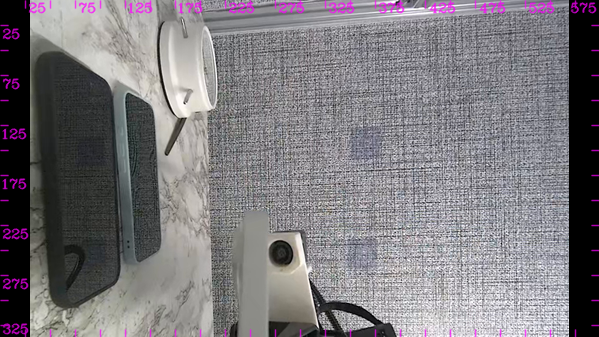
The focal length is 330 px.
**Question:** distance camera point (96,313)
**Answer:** approx. 0.218 m

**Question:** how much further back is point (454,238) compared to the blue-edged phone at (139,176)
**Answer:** approx. 0.491 m

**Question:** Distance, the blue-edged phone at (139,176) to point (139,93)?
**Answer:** approx. 0.094 m

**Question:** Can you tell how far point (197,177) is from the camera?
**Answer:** approx. 0.584 m

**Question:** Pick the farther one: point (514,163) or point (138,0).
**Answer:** point (514,163)

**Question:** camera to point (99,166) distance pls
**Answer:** approx. 0.224 m

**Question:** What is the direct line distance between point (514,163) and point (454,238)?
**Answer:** approx. 0.196 m

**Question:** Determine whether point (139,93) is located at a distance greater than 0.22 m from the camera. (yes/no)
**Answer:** yes

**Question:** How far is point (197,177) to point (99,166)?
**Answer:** approx. 0.363 m

